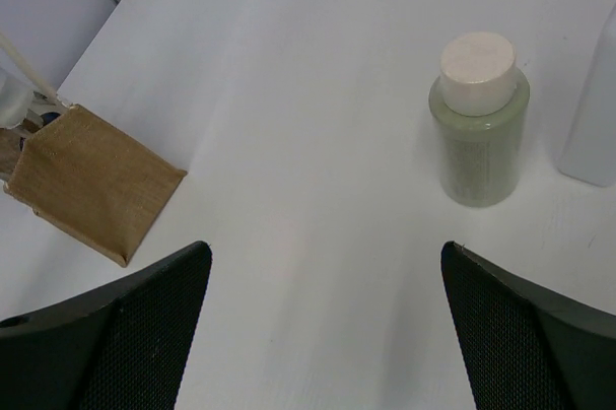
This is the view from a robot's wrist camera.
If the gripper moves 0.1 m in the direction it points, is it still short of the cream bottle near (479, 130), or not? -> Yes
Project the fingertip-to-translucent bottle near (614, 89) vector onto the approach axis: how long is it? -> ~0.130 m
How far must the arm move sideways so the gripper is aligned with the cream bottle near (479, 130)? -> 0.104 m right
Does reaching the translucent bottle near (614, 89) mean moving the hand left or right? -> Right
